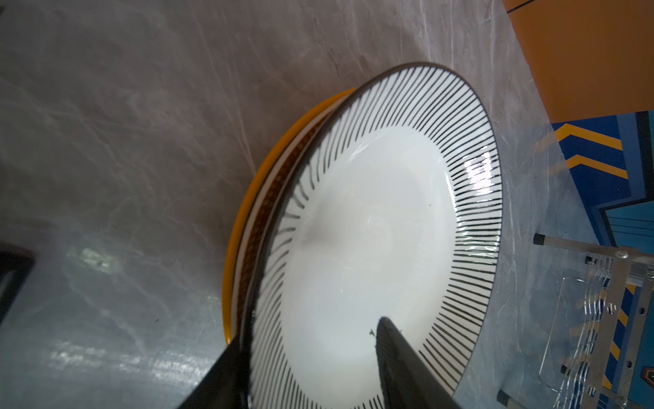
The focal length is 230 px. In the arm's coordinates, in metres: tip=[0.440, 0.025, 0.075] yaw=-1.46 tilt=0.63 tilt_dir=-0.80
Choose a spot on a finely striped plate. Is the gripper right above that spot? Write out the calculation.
Finely striped plate: at (372, 213)
Spot straight below the gripper: (273, 276)
Error right in the picture ≈ 0.057 m
Error up in the picture ≈ 0.038 m
Picture right, in the arm's axes = (cos(yaw), sin(yaw)) = (cos(-1.46), sin(-1.46)) = (0.111, -0.994)
Picture up, in the arm's axes = (-sin(yaw), cos(yaw)) = (0.994, 0.111)
Move = error right × picture right + error up × picture up = 0.057 × (0.111, -0.994) + 0.038 × (0.994, 0.111) = (0.044, -0.052) m
New position = tip + move = (0.440, 0.025) + (0.044, -0.052) = (0.484, -0.027) m
Distance to move = √(0.044² + (-0.052)²) = 0.068 m
Lined up (within 0.02 m)? 0.068 ≥ 0.02, so no
